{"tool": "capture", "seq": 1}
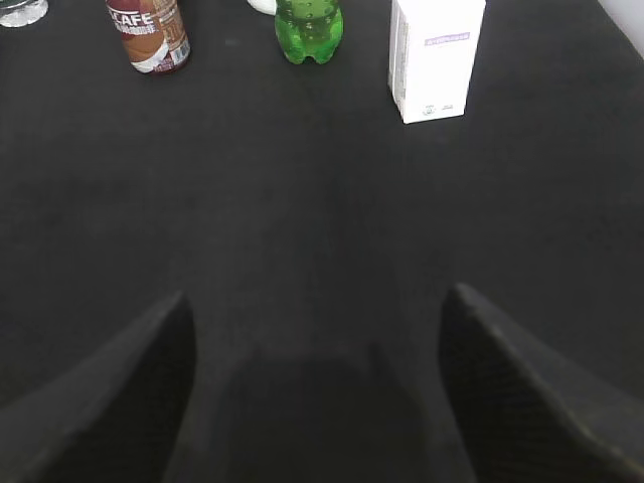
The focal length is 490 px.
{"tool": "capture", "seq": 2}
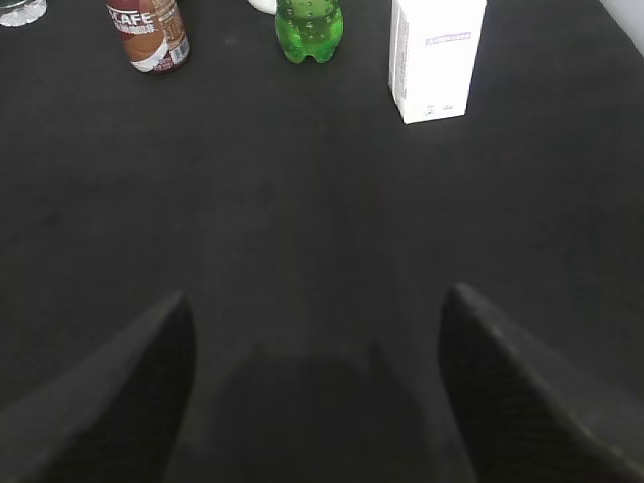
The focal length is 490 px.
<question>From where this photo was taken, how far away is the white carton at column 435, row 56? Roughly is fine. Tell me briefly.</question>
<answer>Roughly 34cm from the viewpoint.</answer>
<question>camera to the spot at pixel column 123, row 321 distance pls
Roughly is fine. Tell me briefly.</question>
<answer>30cm.</answer>
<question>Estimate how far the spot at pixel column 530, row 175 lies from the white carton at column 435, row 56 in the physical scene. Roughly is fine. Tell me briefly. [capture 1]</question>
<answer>Roughly 11cm.</answer>
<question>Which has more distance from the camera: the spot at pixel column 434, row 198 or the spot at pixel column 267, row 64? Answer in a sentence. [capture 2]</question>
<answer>The spot at pixel column 267, row 64 is deeper.</answer>
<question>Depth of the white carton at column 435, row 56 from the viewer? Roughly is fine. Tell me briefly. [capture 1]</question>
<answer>Estimated at 34cm.</answer>
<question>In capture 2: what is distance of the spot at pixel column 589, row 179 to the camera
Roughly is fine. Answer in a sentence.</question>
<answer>It's 34cm away.</answer>
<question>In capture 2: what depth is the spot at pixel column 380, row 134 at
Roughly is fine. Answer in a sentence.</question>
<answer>It's roughly 38cm from the lens.</answer>
